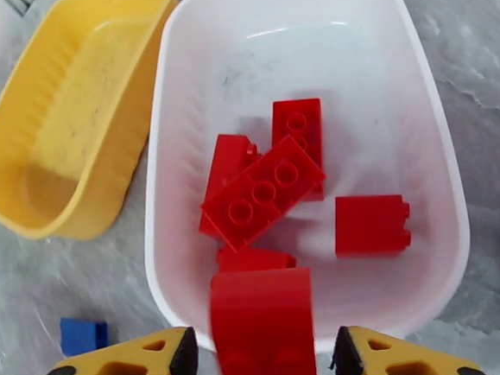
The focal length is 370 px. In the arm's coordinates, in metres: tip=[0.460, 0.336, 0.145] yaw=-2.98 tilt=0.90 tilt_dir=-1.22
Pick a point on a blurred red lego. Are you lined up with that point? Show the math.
Blurred red lego: pixel (263, 338)
Spot straight below the gripper: (271, 342)
Offset right in the picture: about -0.002 m
Offset up in the picture: about 0.001 m
Picture right, in the arm's axes = (cos(yaw), sin(yaw)) = (cos(-2.98), sin(-2.98)) = (-0.987, -0.161)
Picture up, in the arm's axes = (-sin(yaw), cos(yaw)) = (0.161, -0.987)
Move = offset right * picture right + offset up * picture up = -0.002 * (-0.987, -0.161) + 0.001 * (0.161, -0.987) = (0.002, -0.001) m
Goal = tip + move = (0.460, 0.336) + (0.002, -0.001) = (0.462, 0.335) m
Distance to move = sqrt(0.002^2 + (-0.001)^2) = 0.002 m
Lined up (within 0.02 m)? 0.002 < 0.02, so yes
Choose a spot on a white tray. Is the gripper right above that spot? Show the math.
White tray: pixel (168, 155)
Spot straight below the gripper: (271, 342)
Offset right in the picture: about -0.078 m
Offset up in the picture: about 0.096 m
Picture right, in the arm's axes = (cos(yaw), sin(yaw)) = (cos(-2.98), sin(-2.98)) = (-0.987, -0.161)
Picture up, in the arm's axes = (-sin(yaw), cos(yaw)) = (0.161, -0.987)
Move = offset right * picture right + offset up * picture up = -0.078 * (-0.987, -0.161) + 0.096 * (0.161, -0.987) = (0.092, -0.082) m
Goal = tip + move = (0.460, 0.336) + (0.092, -0.082) = (0.552, 0.254) m
Distance to move = sqrt(0.092^2 + (-0.082)^2) = 0.123 m
Lined up (within 0.02 m)? 0.123 >= 0.02, so no
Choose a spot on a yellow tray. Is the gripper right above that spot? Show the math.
Yellow tray: pixel (81, 96)
Spot straight below the gripper: (271, 342)
Offset right in the picture: about -0.214 m
Offset up in the picture: about 0.196 m
Picture right, in the arm's axes = (cos(yaw), sin(yaw)) = (cos(-2.98), sin(-2.98)) = (-0.987, -0.161)
Picture up, in the arm's axes = (-sin(yaw), cos(yaw)) = (0.161, -0.987)
Move = offset right * picture right + offset up * picture up = -0.214 * (-0.987, -0.161) + 0.196 * (0.161, -0.987) = (0.243, -0.159) m
Goal = tip + move = (0.460, 0.336) + (0.243, -0.159) = (0.703, 0.177) m
Distance to move = sqrt(0.243^2 + (-0.159)^2) = 0.290 m
Lined up (within 0.02 m)? 0.290 >= 0.02, so no
